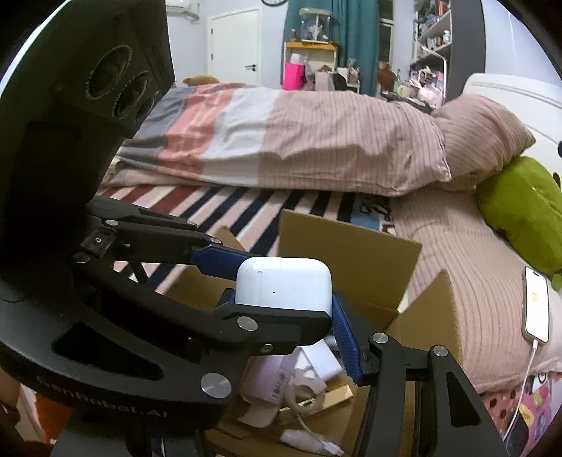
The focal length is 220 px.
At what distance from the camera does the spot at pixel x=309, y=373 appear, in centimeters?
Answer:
21
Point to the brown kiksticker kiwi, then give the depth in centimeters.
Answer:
No brown kiksticker kiwi in view.
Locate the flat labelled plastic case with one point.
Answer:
Not visible.
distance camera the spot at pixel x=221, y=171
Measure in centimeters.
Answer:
52
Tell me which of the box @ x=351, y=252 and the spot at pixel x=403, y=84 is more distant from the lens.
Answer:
spot at pixel x=403, y=84
